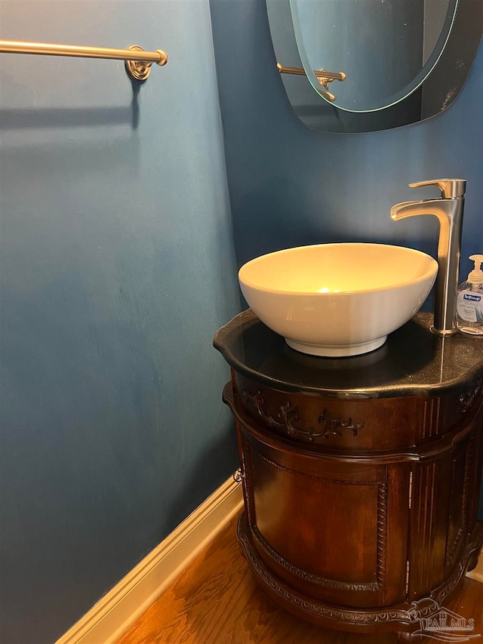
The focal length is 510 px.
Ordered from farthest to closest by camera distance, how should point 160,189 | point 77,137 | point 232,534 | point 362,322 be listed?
point 232,534 → point 160,189 → point 77,137 → point 362,322

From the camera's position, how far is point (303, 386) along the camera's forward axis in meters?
0.89

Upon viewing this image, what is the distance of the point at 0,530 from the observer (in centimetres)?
103

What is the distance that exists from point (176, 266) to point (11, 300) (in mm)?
450

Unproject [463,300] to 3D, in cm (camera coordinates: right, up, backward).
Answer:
(46, 4, -105)

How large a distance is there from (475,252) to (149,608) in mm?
1235

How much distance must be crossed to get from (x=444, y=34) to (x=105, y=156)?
741 millimetres

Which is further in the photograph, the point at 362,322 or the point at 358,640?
the point at 358,640

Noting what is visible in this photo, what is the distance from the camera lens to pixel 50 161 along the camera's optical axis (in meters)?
1.02

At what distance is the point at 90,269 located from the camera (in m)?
1.12

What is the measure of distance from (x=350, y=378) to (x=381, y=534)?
1.08 ft

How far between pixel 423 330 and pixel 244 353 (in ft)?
1.25

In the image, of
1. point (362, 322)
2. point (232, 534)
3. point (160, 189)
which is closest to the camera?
point (362, 322)

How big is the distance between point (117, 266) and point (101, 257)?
0.05 meters

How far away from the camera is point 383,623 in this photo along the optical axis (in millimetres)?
1036

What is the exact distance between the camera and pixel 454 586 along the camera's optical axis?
3.60 feet

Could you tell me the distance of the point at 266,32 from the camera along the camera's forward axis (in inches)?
49.4

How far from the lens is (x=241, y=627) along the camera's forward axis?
1295 mm

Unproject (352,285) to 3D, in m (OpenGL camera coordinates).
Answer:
(0.26, 0.08, -1.18)

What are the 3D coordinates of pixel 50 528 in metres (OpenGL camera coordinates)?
(-0.42, -0.46, -1.13)

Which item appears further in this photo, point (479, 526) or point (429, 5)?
point (479, 526)

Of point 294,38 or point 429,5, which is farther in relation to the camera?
point 294,38

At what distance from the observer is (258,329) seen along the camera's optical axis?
45.3 inches
